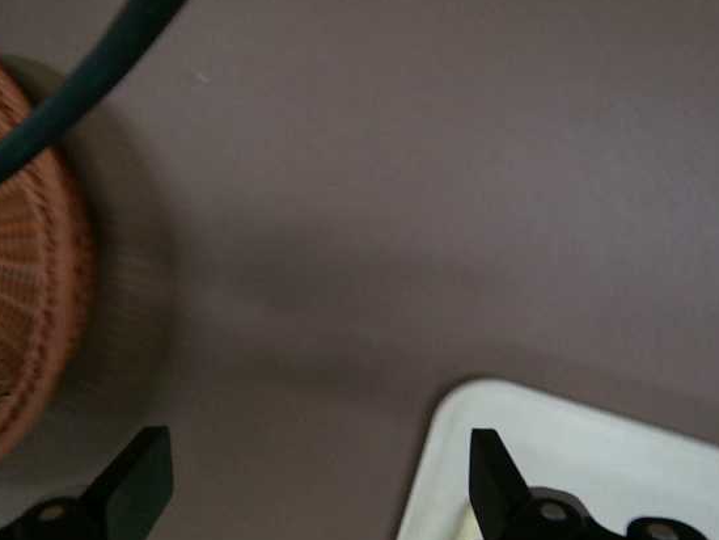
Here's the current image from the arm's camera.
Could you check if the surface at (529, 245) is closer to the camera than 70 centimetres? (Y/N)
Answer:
Y
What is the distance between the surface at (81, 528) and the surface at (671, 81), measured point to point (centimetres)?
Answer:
30.4
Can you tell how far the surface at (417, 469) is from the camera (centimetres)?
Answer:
30.2
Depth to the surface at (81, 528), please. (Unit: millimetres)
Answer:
100
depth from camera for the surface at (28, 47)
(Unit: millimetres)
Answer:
329
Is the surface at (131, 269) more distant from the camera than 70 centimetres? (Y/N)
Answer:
N
